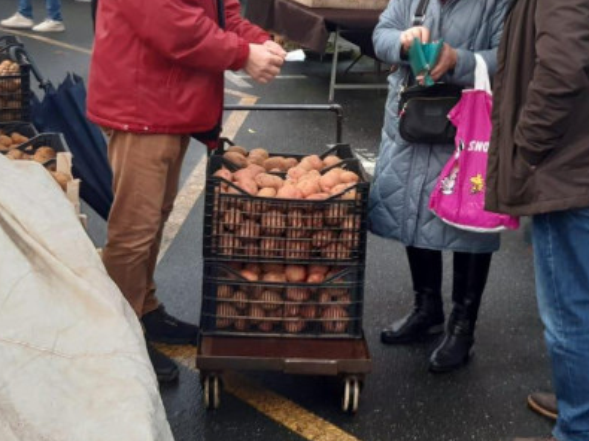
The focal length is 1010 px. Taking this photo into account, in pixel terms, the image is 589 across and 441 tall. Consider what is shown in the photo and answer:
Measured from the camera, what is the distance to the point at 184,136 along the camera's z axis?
3.81m

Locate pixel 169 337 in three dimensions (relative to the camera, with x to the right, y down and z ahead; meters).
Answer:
(-0.51, 0.47, 4.21)

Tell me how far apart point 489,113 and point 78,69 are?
7.29m

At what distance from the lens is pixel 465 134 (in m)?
3.76

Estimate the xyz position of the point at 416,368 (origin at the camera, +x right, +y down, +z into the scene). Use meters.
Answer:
(0.50, 0.61, 4.26)

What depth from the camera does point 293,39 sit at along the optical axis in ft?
30.2

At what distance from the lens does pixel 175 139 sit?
374 centimetres

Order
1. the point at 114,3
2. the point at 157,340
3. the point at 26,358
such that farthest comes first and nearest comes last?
the point at 157,340 → the point at 114,3 → the point at 26,358

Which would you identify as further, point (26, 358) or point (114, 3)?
point (114, 3)

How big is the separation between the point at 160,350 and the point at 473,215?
1.44 meters

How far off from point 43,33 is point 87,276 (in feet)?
33.3

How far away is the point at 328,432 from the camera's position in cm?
374

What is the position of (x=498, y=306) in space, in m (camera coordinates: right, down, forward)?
(0.99, 0.41, 4.98)

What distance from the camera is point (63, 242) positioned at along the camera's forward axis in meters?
2.91

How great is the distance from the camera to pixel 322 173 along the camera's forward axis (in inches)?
154

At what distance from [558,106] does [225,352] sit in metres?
1.48

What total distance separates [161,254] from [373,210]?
1.71 m

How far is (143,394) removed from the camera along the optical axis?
2.50 metres

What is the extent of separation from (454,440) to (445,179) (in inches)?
37.3

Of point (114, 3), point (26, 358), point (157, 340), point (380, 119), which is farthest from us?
point (380, 119)

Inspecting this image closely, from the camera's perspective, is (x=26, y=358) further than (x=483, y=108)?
No

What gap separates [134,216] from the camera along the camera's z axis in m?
3.79
